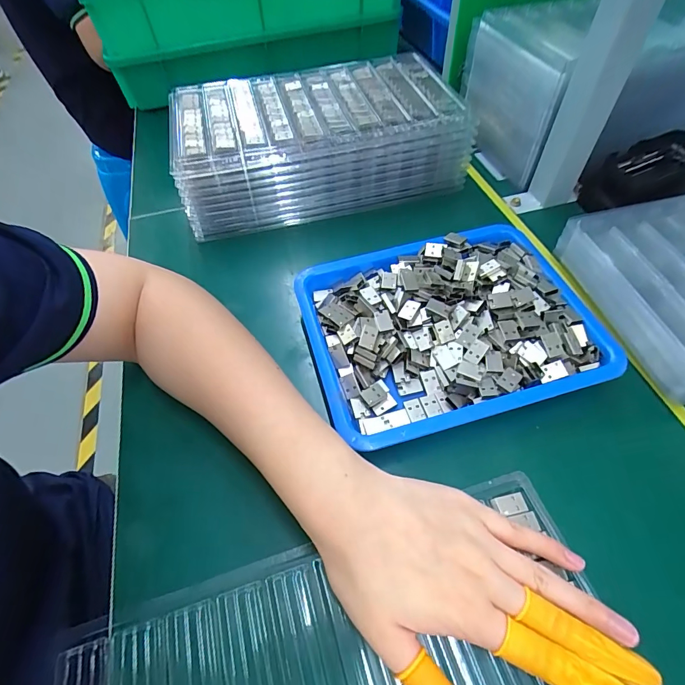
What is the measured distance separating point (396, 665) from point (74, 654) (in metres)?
0.172

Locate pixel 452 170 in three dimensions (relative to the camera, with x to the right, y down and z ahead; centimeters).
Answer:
(11.7, -18.4, 42.2)

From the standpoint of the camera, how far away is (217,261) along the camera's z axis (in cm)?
42.7

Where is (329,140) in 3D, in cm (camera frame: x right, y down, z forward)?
(-1.2, -19.2, 37.6)

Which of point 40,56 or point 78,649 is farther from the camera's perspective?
point 40,56

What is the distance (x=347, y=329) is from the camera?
1.011 feet

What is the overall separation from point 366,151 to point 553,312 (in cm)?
23.0

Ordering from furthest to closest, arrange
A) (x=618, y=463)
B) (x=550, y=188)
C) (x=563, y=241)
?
(x=550, y=188) > (x=563, y=241) > (x=618, y=463)

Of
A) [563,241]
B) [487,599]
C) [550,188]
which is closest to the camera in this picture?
[487,599]

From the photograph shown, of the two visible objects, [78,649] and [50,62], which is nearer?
[78,649]

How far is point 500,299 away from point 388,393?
114 millimetres

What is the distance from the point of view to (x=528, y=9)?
0.421 metres

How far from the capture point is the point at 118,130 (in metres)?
0.950

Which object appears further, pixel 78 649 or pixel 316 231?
pixel 316 231

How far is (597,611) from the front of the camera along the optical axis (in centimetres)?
20.3

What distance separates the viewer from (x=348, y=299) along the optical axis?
328 millimetres

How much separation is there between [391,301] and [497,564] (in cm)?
19.3

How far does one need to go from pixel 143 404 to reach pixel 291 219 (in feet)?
0.781

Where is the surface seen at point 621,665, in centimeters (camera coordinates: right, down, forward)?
(13.4, 15.5, 19.1)

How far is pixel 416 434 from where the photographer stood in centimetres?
26.1

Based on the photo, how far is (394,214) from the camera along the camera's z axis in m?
0.443

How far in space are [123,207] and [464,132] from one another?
1.130 meters

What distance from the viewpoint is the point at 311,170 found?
1.280 ft
